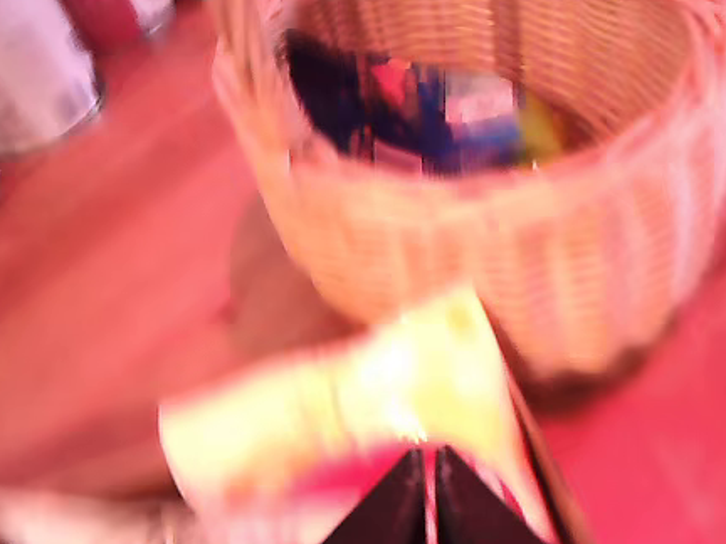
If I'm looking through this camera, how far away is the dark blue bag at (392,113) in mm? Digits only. 366
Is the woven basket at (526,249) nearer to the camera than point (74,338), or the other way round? woven basket at (526,249)
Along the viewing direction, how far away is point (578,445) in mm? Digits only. 306
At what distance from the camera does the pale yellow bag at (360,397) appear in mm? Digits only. 264
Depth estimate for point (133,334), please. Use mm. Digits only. 395
